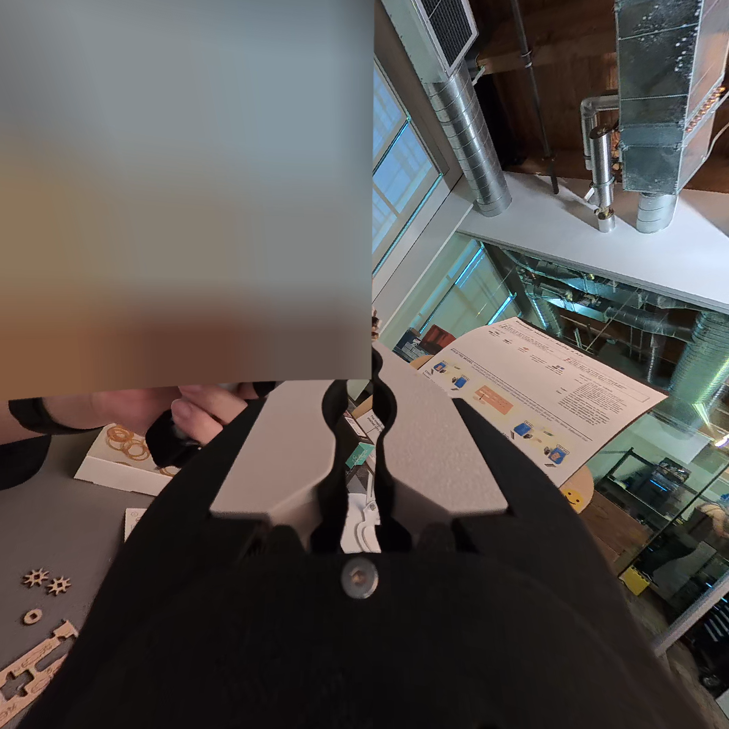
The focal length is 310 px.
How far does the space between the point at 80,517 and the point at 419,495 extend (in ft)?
1.318

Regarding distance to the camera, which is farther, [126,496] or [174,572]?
[126,496]

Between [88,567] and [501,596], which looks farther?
[88,567]

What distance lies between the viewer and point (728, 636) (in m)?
3.016

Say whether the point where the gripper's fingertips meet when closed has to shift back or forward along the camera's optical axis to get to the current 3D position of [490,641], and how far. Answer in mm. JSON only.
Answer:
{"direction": "back", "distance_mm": 110}

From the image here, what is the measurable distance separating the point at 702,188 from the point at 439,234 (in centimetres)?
208.5

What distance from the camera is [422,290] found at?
3.824 m

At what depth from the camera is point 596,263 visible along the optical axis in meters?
2.520

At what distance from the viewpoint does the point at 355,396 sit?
160.04 inches

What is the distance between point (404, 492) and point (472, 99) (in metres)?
3.243

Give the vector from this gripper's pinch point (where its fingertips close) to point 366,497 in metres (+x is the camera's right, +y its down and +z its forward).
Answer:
(0.006, 0.300, 0.507)

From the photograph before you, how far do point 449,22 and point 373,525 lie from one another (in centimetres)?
283.0

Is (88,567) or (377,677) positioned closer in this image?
(377,677)

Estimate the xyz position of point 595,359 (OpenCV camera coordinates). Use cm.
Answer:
(41.0, -0.9, 54.3)

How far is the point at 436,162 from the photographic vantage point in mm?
3312

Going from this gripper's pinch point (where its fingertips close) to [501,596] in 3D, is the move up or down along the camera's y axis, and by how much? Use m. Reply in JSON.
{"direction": "down", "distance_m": 0.049}

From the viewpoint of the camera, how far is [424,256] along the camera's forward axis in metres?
3.577

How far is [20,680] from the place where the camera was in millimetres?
206

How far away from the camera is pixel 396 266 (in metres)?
3.801

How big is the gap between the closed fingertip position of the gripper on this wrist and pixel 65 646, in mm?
328

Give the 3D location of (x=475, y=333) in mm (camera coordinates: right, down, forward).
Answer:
(216, -59, 595)

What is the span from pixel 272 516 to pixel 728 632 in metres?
5.367

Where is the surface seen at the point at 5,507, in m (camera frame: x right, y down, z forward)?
(-0.326, 0.130, 0.278)

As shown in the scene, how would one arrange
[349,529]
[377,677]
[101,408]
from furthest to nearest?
1. [349,529]
2. [101,408]
3. [377,677]

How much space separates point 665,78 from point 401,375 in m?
2.384

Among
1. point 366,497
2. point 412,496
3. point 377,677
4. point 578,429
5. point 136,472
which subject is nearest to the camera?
point 377,677

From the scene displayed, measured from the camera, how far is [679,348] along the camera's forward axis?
3972mm
